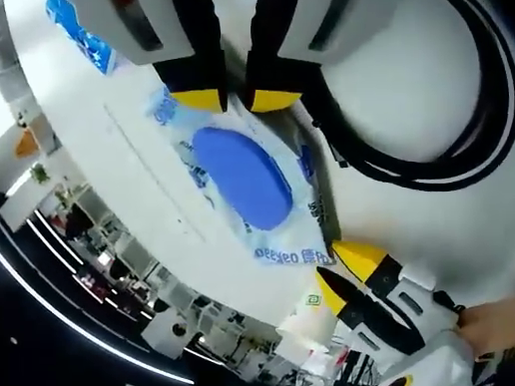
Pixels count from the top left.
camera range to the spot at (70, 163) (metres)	1.985
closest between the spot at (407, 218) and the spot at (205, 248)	spot at (407, 218)
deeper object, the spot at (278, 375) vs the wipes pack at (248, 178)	spot at (278, 375)
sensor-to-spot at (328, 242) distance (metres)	0.190
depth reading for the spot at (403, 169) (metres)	0.106
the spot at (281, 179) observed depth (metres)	0.152
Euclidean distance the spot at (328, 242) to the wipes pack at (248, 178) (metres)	0.097
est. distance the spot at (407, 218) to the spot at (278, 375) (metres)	2.889
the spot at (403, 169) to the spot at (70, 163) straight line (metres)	3.196
